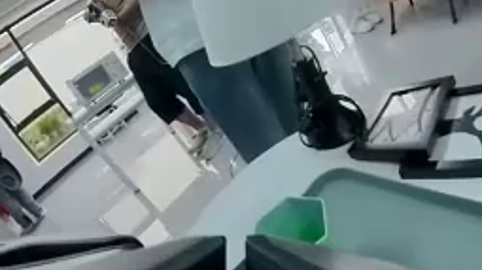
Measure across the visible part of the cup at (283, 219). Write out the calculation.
Real size: about 5.7 cm
Edge pixels: (259, 219), (326, 219)
Size in the image = 326 - 259 = 67 px
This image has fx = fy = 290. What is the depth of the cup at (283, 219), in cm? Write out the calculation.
Distance from the camera = focal length * real size / size in the image = 290 * 5.7 / 67 = 24.7 cm
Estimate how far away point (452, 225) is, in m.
0.214
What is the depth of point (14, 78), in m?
3.742
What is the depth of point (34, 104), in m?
3.906
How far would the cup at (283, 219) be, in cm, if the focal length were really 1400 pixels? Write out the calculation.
Distance from the camera = focal length * real size / size in the image = 1400 * 5.7 / 67 = 119.1 cm
